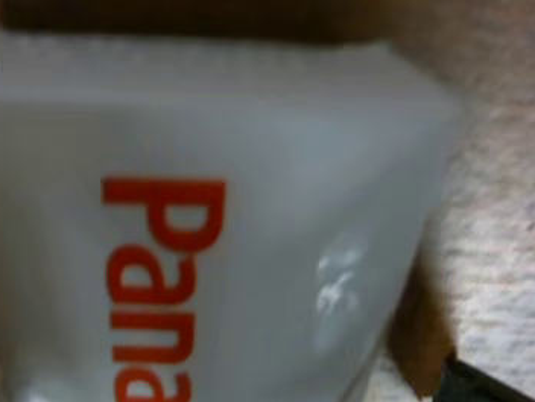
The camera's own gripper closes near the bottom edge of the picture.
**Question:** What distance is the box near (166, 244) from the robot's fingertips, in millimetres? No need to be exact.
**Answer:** approx. 57mm

